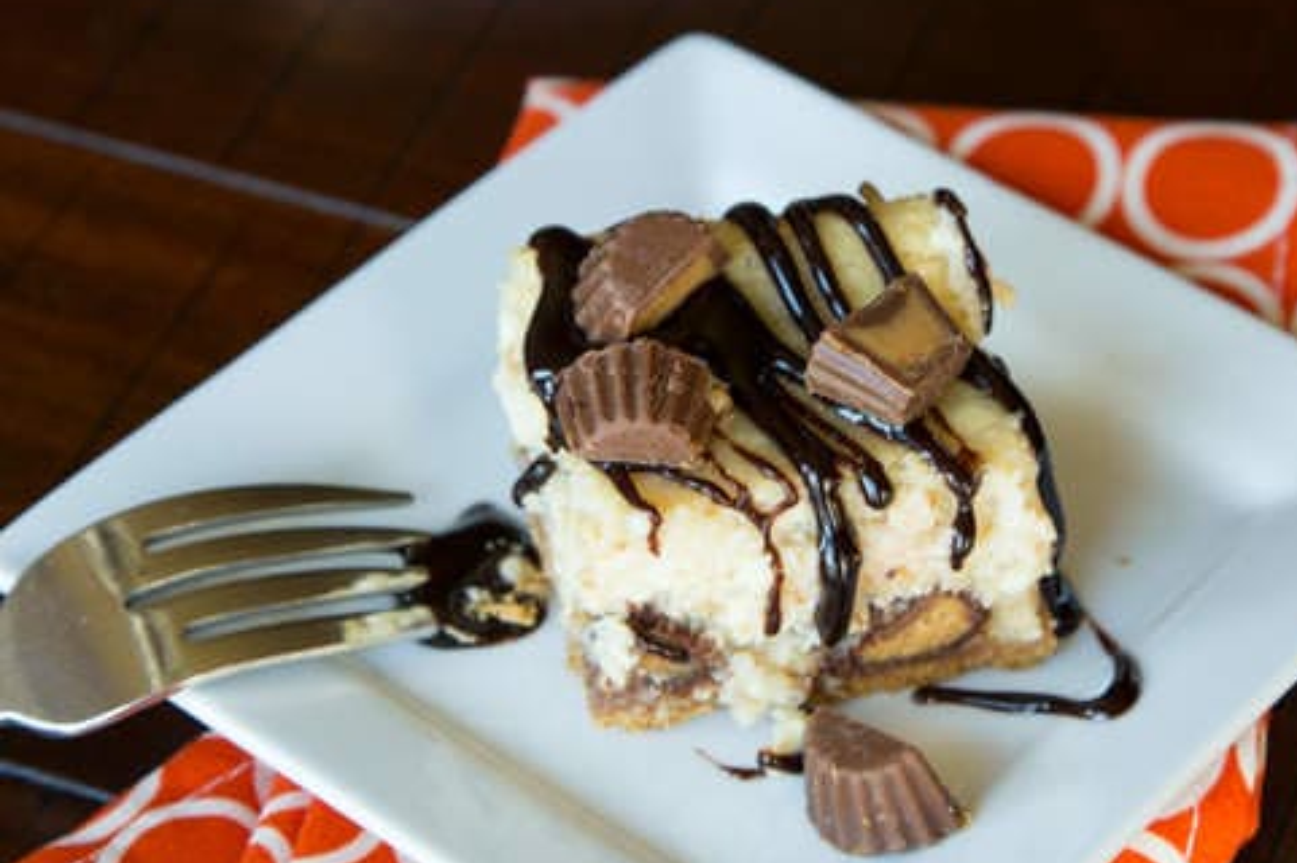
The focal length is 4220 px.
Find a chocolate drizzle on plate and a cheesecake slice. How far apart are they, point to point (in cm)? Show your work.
Chocolate drizzle on plate: pixel (1042, 699), depth ≈ 57.0 cm
Cheesecake slice: pixel (777, 457), depth ≈ 55.6 cm
Gap in the image plane ≈ 4.9 cm
Depth gap = 57.0 - 55.6 = 1.4 cm
Distance = √(gap in the image plane² + depth gap²) = √(4.9² + 1.4²) = 5.1 cm
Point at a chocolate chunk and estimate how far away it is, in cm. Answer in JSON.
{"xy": [888, 354], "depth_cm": 55.1}
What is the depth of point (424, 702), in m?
0.57
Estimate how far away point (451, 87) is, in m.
0.69
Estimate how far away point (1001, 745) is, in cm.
56.4
